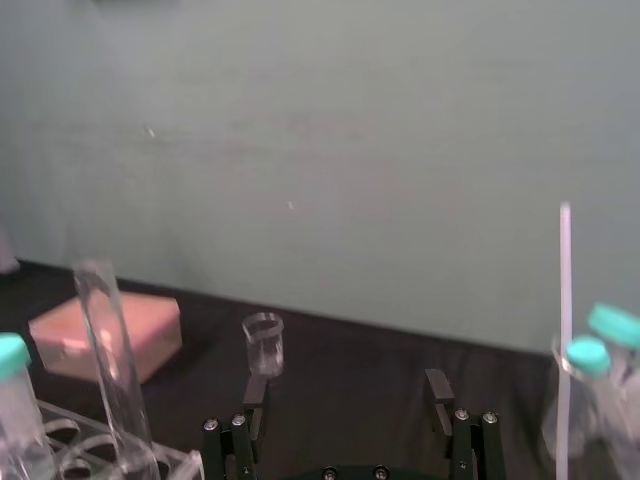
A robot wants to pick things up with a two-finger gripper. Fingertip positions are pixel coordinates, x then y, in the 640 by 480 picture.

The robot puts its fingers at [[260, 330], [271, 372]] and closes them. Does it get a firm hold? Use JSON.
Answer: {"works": true}

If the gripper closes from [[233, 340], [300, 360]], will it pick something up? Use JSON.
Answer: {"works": true}

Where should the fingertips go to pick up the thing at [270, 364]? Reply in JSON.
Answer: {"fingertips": [[235, 353], [294, 346]]}

